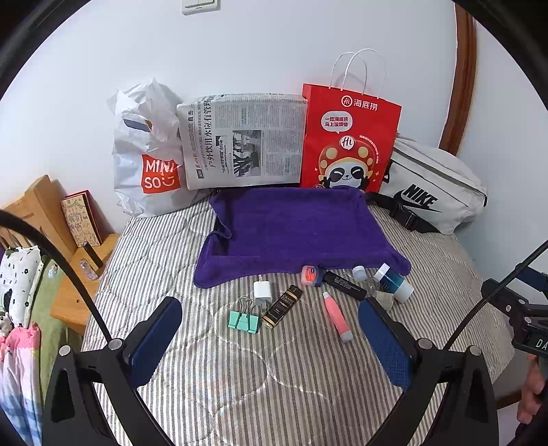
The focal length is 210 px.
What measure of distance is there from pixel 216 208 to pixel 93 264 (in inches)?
19.73

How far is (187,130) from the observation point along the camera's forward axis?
0.373m

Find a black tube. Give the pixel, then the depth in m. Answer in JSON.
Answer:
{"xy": [344, 284], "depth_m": 0.324}

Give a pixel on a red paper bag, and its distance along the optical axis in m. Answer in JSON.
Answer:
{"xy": [350, 140], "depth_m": 0.439}

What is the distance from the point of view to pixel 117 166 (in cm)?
35.3

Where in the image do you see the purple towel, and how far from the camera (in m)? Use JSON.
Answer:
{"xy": [294, 226], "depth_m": 0.436}

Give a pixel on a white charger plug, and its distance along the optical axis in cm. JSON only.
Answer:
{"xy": [262, 290], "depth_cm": 29.6}

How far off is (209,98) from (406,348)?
491mm

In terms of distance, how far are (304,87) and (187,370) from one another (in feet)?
1.863

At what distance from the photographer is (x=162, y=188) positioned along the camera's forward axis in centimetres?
39.0

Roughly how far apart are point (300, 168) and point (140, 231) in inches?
15.74

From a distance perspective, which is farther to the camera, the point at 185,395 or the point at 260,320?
the point at 260,320

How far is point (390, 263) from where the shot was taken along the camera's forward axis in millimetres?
352

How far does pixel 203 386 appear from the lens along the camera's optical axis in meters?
0.200

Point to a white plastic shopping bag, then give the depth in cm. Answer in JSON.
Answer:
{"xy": [143, 165], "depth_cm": 36.7}

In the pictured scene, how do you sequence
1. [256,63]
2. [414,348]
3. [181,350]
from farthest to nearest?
[256,63]
[181,350]
[414,348]

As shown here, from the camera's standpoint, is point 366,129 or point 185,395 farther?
point 366,129

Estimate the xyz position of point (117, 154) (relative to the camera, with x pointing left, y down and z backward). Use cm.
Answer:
(33.1, -15.3, -34.0)

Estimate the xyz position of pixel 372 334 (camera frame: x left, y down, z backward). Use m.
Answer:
(-0.050, 0.055, -0.087)

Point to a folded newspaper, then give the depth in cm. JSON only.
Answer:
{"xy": [243, 140], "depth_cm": 42.1}

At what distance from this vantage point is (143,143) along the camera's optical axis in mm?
292

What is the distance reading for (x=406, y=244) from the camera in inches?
16.46

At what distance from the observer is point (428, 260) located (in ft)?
1.252
